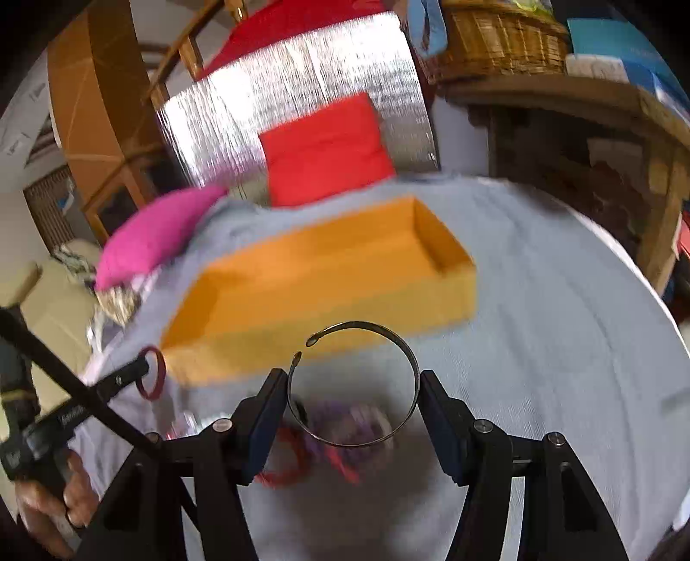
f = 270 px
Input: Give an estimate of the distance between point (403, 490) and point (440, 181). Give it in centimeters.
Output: approximately 61.4 centimeters
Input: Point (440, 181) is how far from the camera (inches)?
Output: approximately 21.9 inches
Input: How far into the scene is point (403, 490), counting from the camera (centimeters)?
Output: approximately 15.0 centimeters
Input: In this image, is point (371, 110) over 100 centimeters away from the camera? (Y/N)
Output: N
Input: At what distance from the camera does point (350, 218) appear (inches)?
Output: approximately 14.5 inches
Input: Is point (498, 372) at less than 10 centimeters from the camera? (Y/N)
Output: N
